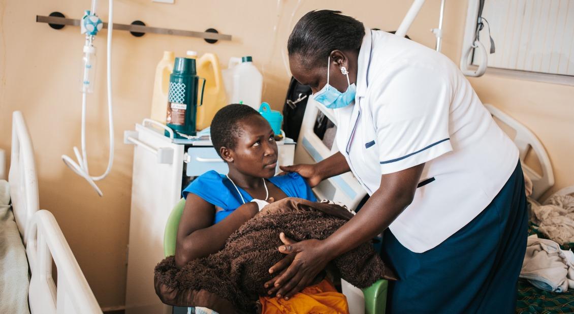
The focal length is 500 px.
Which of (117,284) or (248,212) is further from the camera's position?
(117,284)

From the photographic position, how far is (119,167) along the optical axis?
97.3 inches

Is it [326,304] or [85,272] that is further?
[85,272]

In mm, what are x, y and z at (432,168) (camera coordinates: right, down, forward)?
(386, 30, 1321)

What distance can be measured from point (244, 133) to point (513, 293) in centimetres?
94

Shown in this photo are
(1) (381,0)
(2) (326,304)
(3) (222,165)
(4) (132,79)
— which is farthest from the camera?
(1) (381,0)

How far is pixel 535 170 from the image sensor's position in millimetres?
2736

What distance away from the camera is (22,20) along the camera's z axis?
85.0 inches

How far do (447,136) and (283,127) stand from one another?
4.61 feet

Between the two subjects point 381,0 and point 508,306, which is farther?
point 381,0

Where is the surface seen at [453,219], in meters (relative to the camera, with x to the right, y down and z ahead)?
(0.45, 0.17, 1.35)

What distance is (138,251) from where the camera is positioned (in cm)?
235

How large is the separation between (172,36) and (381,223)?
1.64 m

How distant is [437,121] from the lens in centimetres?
117

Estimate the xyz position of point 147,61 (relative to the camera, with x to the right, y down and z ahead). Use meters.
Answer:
(-0.67, -0.46, 2.40)

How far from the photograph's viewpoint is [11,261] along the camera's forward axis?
1.58m

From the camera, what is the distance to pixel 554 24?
268 centimetres

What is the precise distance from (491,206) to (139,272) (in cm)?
164

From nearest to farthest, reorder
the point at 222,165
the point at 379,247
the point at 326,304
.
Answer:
the point at 326,304 < the point at 379,247 < the point at 222,165

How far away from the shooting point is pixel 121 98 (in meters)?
2.39

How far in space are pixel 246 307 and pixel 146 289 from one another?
3.79 feet

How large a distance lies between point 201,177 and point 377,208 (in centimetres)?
64

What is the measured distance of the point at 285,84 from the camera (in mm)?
2738
